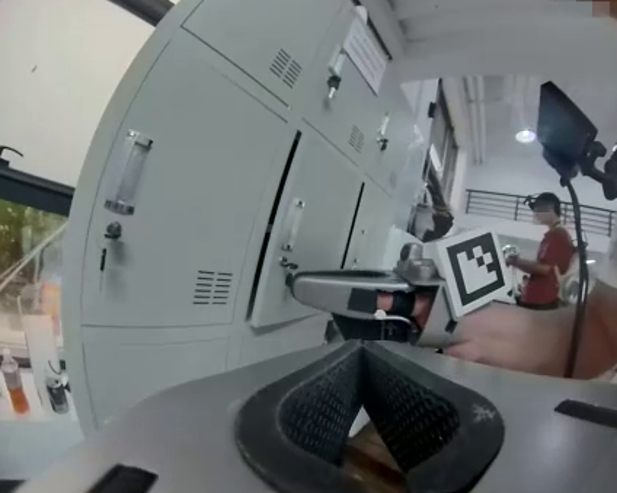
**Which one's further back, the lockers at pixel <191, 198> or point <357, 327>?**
The lockers at pixel <191, 198>

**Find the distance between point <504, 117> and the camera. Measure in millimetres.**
3430 millimetres

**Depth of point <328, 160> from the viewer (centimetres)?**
51.3 centimetres

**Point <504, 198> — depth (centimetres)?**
456.0 centimetres

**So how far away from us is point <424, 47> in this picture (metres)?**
1.198 metres

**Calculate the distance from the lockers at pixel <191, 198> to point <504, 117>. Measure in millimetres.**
6402 millimetres

